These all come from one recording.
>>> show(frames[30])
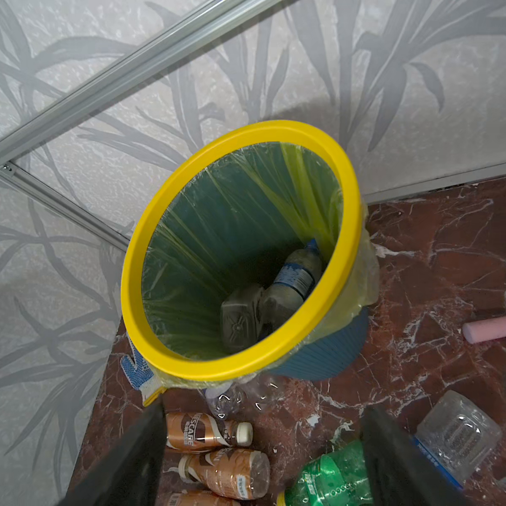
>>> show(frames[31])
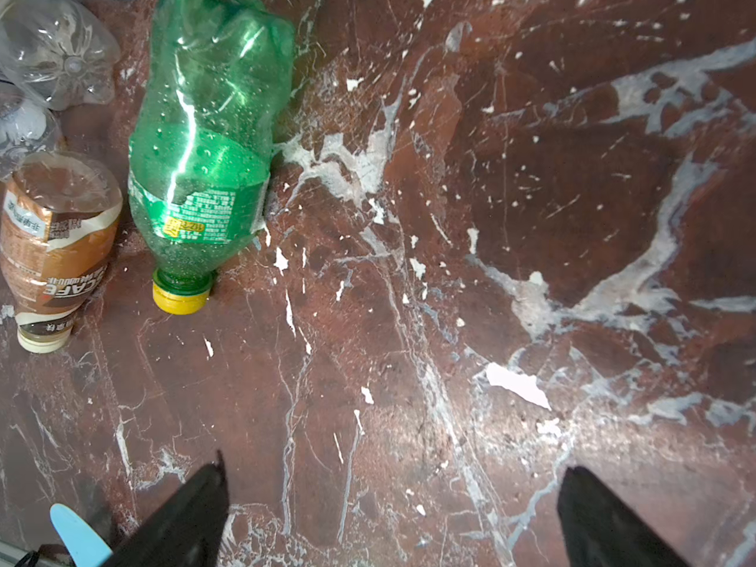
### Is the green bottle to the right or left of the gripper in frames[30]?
right

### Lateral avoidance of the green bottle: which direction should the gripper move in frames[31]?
right

